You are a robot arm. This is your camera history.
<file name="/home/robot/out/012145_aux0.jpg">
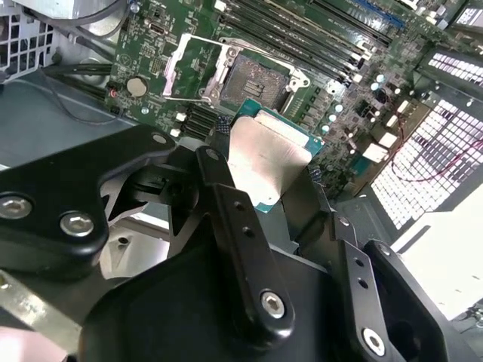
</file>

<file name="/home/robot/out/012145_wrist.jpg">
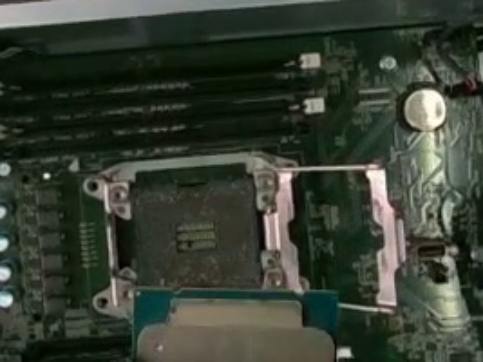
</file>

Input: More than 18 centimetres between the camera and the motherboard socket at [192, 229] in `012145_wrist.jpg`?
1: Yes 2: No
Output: 1
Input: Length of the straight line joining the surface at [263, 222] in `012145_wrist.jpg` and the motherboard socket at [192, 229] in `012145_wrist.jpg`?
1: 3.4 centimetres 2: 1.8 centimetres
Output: 1
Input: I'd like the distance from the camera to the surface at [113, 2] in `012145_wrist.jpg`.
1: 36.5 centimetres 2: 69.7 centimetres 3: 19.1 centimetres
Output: 3
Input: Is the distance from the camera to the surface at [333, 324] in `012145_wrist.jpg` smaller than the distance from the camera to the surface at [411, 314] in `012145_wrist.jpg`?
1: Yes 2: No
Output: 1
